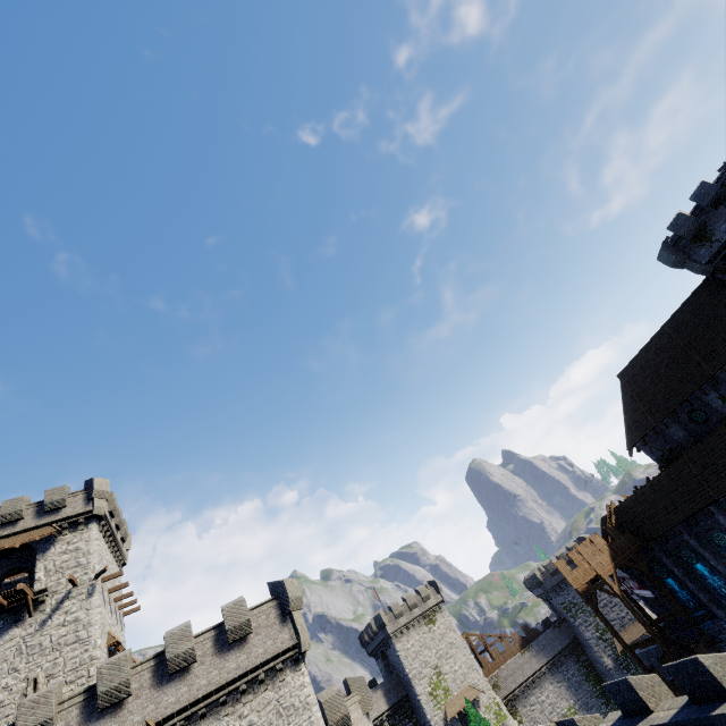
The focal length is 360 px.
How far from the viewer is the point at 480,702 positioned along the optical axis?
46.9 meters

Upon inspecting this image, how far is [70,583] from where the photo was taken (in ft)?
82.1

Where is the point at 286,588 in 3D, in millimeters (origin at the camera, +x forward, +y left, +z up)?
(22641, 4776, -14044)

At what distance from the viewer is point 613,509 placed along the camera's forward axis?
111 feet

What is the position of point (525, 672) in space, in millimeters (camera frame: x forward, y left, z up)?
(51094, -22912, -43510)

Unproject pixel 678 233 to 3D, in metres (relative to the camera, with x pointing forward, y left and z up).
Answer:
(26.92, -23.43, 9.63)

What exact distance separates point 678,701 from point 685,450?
81.6 feet

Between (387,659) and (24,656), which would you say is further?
(387,659)

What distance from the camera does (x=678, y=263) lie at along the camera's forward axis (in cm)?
2770

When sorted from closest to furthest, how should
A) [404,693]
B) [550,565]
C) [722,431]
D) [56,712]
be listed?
1. [56,712]
2. [722,431]
3. [404,693]
4. [550,565]

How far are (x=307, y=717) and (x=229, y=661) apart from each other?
5.05m

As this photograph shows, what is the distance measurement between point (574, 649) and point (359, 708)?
1822 inches

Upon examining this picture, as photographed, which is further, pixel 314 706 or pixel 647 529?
pixel 647 529

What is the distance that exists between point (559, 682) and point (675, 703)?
54907 mm

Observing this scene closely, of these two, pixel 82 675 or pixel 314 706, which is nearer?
pixel 314 706

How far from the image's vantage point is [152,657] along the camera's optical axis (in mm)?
19406

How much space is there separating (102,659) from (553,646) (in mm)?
57853

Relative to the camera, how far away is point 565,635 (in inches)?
2119

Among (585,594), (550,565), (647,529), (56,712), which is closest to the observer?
(56,712)

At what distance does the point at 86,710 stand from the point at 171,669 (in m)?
3.70

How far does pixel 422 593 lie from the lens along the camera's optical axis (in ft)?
178

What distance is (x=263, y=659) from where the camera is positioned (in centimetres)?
2027

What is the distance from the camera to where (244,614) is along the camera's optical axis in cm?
2123
